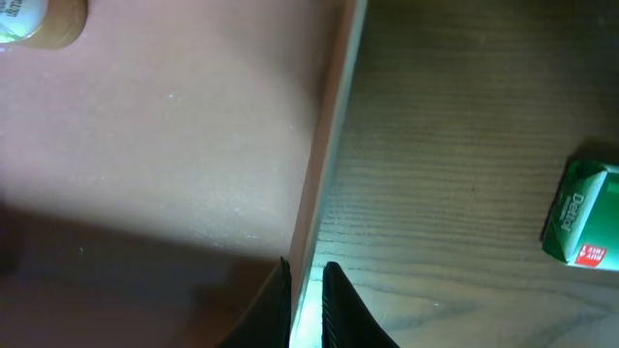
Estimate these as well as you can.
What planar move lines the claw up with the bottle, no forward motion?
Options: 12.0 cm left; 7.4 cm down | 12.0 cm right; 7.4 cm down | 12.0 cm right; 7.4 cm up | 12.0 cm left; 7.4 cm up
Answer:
12.0 cm left; 7.4 cm up
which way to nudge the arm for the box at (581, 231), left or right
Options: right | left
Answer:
right
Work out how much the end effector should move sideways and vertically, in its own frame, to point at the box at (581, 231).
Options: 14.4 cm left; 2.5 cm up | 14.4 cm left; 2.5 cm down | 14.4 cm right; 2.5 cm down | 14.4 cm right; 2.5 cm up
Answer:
14.4 cm right; 2.5 cm down
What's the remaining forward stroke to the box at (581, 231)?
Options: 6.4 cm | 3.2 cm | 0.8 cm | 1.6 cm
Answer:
6.4 cm
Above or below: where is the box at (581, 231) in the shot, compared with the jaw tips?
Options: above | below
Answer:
above
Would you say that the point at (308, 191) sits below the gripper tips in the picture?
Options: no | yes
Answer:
no
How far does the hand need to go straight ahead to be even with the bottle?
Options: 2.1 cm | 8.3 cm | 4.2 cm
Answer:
8.3 cm
